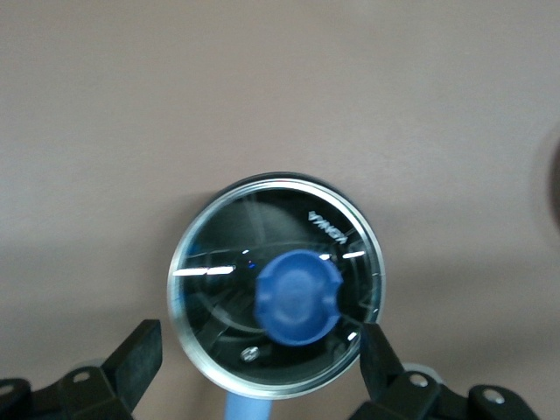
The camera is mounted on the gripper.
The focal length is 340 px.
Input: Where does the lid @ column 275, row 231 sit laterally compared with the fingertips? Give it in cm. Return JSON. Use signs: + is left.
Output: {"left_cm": -0.4}
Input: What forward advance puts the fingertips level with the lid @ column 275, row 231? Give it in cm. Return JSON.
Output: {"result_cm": 10.3}
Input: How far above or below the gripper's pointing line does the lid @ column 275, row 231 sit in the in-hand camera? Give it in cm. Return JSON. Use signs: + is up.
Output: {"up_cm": 4.0}
